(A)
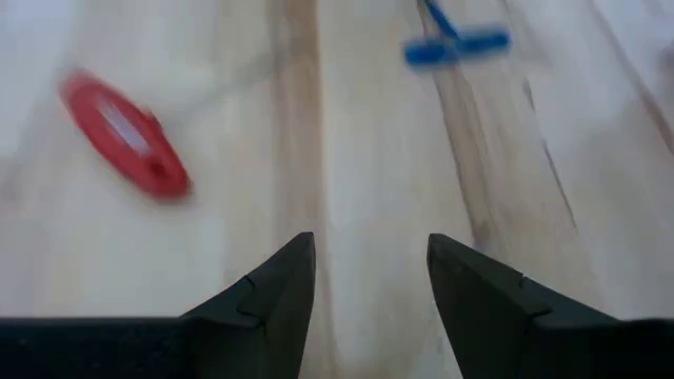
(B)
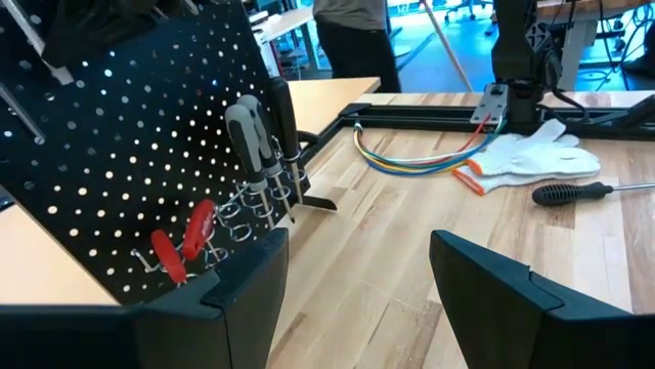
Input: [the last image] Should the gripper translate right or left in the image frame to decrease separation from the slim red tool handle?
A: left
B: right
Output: A
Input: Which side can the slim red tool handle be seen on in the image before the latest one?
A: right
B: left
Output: B
